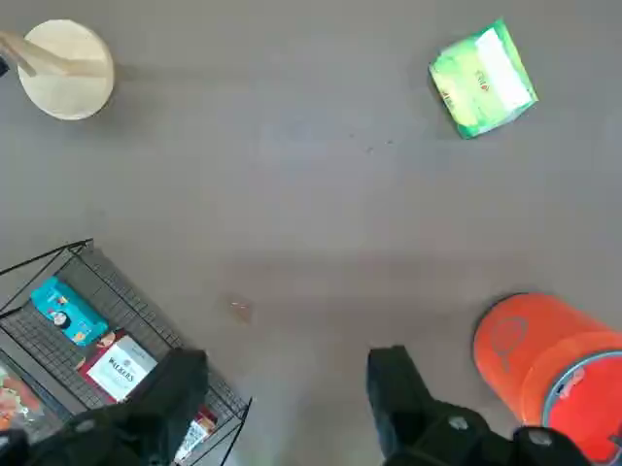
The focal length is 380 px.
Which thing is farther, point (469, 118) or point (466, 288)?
point (466, 288)

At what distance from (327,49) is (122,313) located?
1.833 ft

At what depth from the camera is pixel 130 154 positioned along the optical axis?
2.019ft

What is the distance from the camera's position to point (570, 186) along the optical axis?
23.69 inches

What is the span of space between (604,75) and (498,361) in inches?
18.52

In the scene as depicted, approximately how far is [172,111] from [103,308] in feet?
1.18

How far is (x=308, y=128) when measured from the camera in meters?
0.60

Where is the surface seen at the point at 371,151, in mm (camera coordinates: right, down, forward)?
(93, -137, 603)

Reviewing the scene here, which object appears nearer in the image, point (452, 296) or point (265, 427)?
point (452, 296)

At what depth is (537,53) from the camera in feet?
1.89

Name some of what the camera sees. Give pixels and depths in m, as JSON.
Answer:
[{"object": "orange bin", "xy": [544, 364], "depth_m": 0.461}]

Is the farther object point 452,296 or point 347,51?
point 452,296

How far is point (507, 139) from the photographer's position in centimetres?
59.4

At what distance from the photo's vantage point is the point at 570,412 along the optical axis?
0.46 metres

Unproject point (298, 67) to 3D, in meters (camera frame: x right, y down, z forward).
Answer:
(-0.024, -0.267, 0.588)

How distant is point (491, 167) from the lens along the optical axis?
1.972 ft

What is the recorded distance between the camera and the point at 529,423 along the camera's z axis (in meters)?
0.48

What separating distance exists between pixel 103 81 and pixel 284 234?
14.92 inches
